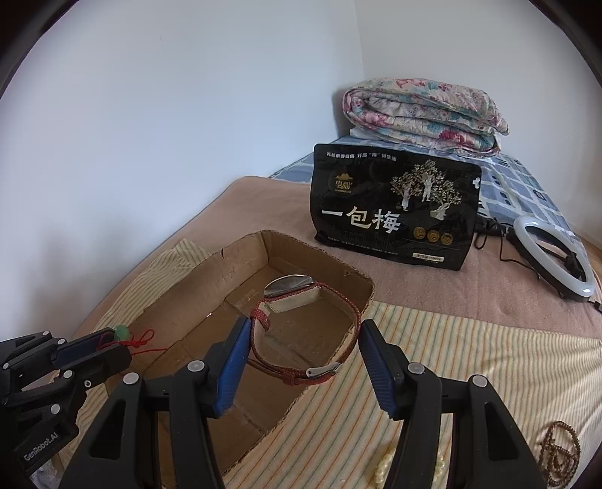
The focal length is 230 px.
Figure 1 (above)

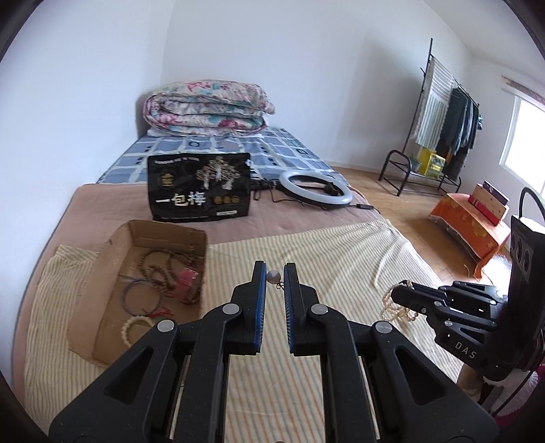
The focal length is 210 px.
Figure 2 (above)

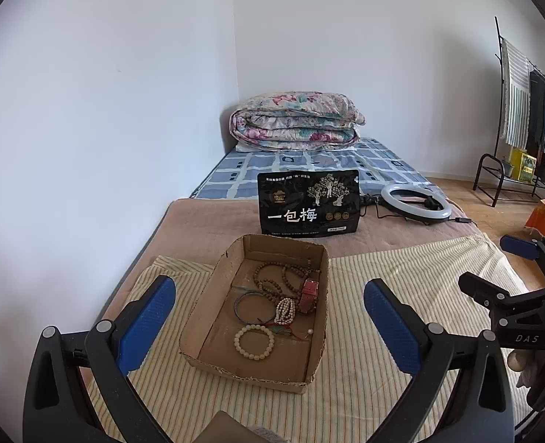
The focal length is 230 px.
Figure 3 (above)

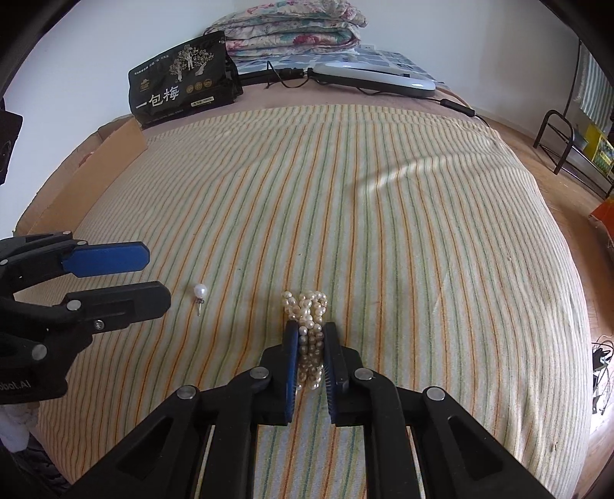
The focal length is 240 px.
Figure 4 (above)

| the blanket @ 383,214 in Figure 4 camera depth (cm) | 16 |
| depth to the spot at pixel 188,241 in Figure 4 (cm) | 16 |
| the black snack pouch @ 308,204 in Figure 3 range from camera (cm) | 51 |
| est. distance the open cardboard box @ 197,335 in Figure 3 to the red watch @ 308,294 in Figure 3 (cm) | 17 |
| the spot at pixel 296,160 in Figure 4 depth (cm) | 20 |
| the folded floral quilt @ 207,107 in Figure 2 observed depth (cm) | 101 |
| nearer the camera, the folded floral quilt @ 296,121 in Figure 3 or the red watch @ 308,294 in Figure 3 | red watch |
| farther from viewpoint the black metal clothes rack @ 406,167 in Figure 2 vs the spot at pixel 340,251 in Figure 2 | black metal clothes rack @ 406,167 in Figure 2 |
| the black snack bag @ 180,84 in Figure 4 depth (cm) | 29 |
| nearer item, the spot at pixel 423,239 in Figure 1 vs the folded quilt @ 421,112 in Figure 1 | spot at pixel 423,239 in Figure 1 |
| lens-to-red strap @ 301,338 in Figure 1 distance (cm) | 24 |
